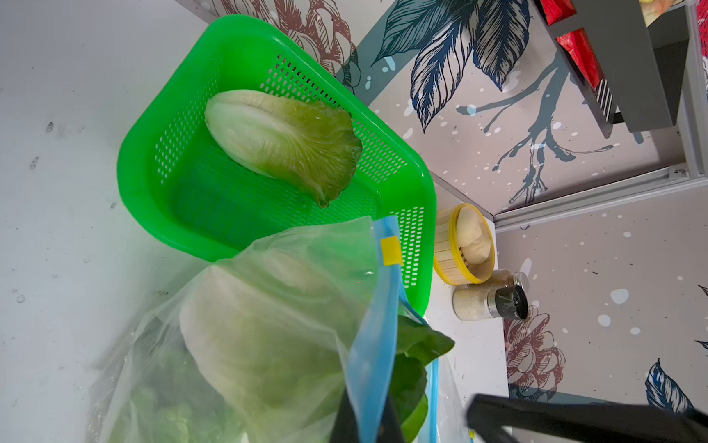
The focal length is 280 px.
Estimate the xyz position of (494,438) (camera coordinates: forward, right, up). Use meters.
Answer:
(0.122, 0.063, -0.090)

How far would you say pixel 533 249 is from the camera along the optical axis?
0.78m

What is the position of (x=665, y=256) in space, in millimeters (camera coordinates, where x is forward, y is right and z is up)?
(563, 656, -70)

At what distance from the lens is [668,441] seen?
0.10 m

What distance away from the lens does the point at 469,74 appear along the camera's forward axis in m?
0.48

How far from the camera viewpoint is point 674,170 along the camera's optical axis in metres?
0.57

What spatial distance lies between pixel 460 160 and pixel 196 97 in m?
0.58

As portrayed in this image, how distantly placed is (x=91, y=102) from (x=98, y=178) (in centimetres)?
7.7

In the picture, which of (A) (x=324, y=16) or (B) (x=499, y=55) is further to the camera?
(B) (x=499, y=55)

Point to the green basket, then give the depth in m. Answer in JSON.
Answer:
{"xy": [134, 189], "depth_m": 0.215}

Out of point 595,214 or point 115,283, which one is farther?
point 595,214

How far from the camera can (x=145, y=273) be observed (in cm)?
28.3

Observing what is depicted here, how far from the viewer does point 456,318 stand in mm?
588

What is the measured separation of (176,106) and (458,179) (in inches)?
26.30

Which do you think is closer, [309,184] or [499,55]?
[309,184]

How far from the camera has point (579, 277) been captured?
670mm

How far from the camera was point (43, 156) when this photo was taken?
0.840ft

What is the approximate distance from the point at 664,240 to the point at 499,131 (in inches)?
16.18
